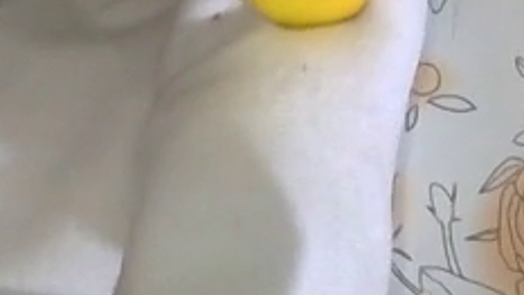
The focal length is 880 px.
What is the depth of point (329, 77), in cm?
14.8
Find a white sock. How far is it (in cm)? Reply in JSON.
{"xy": [255, 284], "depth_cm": 12.2}
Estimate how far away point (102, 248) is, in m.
0.167
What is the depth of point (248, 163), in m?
0.134
